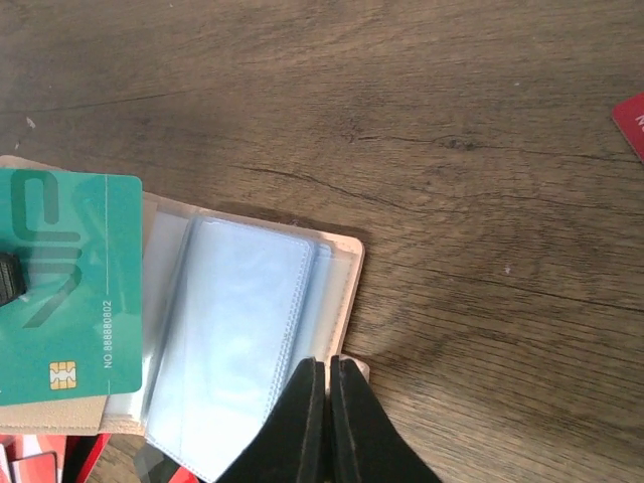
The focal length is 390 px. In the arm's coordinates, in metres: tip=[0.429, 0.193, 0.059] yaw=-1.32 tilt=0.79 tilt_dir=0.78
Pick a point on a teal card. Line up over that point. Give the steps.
Teal card: at (71, 302)
Spot straight below the gripper: (383, 368)
Offset right in the picture ~ -0.100 m
Offset up in the picture ~ 0.021 m
Picture right, in the arm's axes = (cos(yaw), sin(yaw)) = (cos(-1.32), sin(-1.32)) = (0.248, -0.969)
Picture up, in the arm's axes = (-sin(yaw), cos(yaw)) = (0.969, 0.248)
Move = offset right * picture right + offset up * picture up = -0.100 * (0.248, -0.969) + 0.021 * (0.969, 0.248) = (-0.004, 0.102) m
Goal = tip + move = (0.429, 0.193) + (-0.004, 0.102) = (0.425, 0.295) m
Length of the move = sqrt((-0.004)**2 + 0.102**2) = 0.102 m
Lined up to begin with (within 0.02 m)? 0.102 >= 0.02, so no
